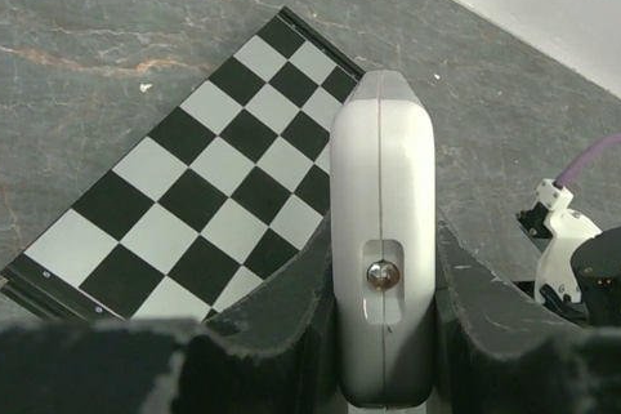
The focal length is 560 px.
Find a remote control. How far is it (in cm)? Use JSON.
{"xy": [384, 212], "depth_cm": 8.6}
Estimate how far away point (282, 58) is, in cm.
48.6
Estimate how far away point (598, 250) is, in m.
0.318
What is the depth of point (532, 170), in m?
0.663
